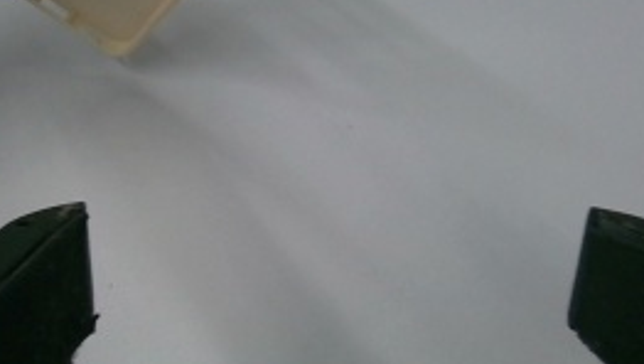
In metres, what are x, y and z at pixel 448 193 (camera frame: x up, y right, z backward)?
(-0.005, 0.051, -0.226)

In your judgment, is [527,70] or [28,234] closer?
[28,234]

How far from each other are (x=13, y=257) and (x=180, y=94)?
22.4 centimetres

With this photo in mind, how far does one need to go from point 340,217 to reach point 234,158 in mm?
60

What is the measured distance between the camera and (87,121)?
27.5 cm

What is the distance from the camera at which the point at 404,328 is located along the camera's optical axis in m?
0.193

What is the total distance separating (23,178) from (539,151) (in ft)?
0.795

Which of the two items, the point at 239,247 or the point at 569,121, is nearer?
the point at 239,247

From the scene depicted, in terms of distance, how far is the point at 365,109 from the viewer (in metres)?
0.258

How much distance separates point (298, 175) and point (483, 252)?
3.27 inches

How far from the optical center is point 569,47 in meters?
0.270

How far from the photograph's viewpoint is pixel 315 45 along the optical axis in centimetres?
29.1

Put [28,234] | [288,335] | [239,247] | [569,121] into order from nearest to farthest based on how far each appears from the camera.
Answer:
[28,234] → [288,335] → [239,247] → [569,121]

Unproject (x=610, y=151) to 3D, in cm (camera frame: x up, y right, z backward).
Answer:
(1.3, 11.9, -23.1)

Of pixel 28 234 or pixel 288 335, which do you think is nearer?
pixel 28 234

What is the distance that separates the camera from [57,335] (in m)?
0.071

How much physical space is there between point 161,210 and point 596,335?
7.40 inches

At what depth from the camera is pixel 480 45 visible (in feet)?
0.910

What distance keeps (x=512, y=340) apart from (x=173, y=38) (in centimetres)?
24.0

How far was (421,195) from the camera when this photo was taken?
226mm

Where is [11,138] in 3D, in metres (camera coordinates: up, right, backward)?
(0.023, -0.167, -0.273)

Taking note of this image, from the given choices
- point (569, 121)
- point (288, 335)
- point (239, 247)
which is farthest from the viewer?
point (569, 121)

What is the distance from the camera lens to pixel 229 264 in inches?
8.47
